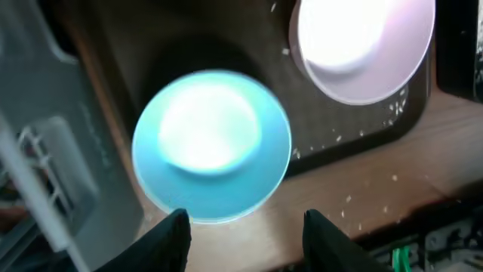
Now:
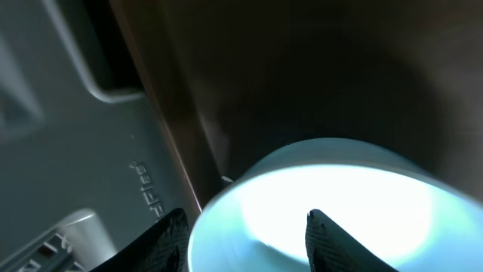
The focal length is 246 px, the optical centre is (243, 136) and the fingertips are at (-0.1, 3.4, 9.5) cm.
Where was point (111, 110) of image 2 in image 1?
[61, 66]
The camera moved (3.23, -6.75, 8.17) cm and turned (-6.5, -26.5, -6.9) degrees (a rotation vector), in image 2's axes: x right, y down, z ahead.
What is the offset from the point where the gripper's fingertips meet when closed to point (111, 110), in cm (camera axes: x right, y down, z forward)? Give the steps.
In image 1: (61, 66)
Lens distortion: small
With the camera's turn undone = (61, 66) rotated by (6.5, 26.5, 6.9) degrees = (205, 38)
Parallax in x = 205 - 111 = 94 px
Pixels from centre = 205 - 243 = -38 px
Depth = (focal length * move right - pixels from centre * move ahead) / parallax = (246 * 3.23 - (-38) * 8.17) / 94 = (794.58 - (-310.46)) / 94 = 1105.04 / 94 = 11.8 cm
Right of the camera = (x - centre x) * depth / focal length = (111 - 243) * 11.8 / 246 = -6.3 cm
Down from the camera = (y - centre y) * depth / focal length = (110 - 136) * 11.8 / 246 = -1.2 cm
From the fingertips = (right, down, depth) - fingertips = (-6.3, -1.2, 11.8) - (-0.1, 3.4, 9.5) = (-6.2, -4.6, 2.3) cm
Would the fingertips close on that exact spot? no
